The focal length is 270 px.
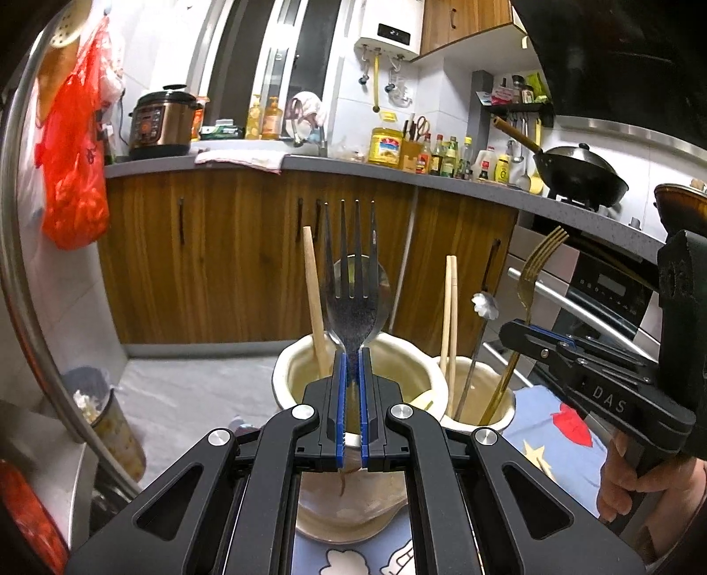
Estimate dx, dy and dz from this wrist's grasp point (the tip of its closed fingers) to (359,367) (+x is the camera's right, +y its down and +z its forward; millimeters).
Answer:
(3, -4, -21)

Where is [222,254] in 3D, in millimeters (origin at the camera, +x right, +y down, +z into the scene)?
(-450, -127, 849)

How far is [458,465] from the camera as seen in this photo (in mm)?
63

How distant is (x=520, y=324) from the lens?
0.159 m

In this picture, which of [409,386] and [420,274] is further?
[420,274]

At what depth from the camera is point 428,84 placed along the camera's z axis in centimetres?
118.4

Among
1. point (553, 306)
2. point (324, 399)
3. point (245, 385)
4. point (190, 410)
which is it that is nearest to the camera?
point (324, 399)

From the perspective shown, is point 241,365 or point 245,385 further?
point 241,365

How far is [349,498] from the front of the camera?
4.12 inches

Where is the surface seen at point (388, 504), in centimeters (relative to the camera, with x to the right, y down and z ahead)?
(1.9, 11.9, 11.7)

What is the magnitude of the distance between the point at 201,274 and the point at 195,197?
26.9cm

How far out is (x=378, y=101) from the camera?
4.144 feet

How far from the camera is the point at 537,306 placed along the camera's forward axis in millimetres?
531

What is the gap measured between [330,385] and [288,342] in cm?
105.2

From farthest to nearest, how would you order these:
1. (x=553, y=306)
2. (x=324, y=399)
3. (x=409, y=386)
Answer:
1. (x=553, y=306)
2. (x=409, y=386)
3. (x=324, y=399)

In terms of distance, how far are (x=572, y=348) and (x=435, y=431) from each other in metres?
0.119

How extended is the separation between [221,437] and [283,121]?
154.7cm

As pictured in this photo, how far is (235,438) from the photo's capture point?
0.067 metres

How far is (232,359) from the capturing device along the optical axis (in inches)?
41.05

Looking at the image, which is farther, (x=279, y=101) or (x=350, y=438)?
(x=279, y=101)

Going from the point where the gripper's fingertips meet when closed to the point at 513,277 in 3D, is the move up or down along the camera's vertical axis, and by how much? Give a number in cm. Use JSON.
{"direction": "up", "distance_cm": 7.0}

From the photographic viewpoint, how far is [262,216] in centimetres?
84.4

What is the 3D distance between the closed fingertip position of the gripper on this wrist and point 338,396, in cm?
4.2

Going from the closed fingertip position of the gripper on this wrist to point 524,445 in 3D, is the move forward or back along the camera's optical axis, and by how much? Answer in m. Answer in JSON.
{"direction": "forward", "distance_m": 0.109}

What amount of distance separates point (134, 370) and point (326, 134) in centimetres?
149.0

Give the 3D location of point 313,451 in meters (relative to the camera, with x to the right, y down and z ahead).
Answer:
(-0.011, 0.045, 0.066)

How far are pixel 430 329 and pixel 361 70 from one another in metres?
1.411
